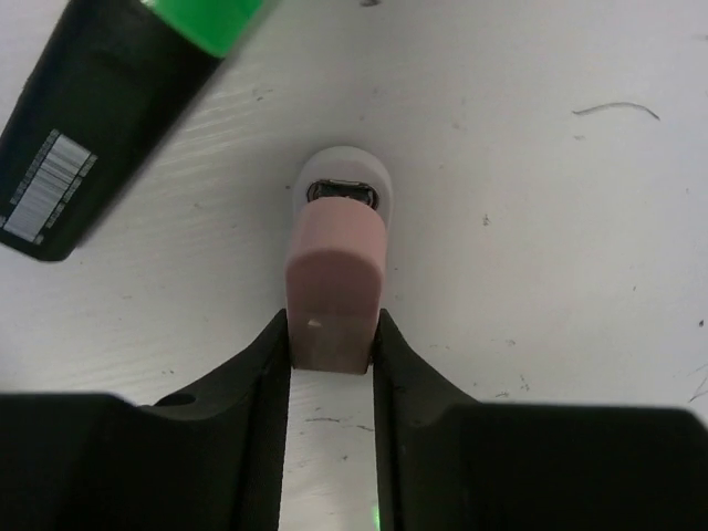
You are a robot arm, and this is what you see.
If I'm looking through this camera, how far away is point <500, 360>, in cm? Roughly 18.9 cm.
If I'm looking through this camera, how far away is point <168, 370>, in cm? Roughly 15.9 cm.
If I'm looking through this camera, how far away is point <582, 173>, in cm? Roughly 13.6 cm.
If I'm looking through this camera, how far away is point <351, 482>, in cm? Roughly 23.5 cm.
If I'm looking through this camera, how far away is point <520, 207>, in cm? Roughly 14.0 cm.
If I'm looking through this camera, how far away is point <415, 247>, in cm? Roughly 14.3 cm.
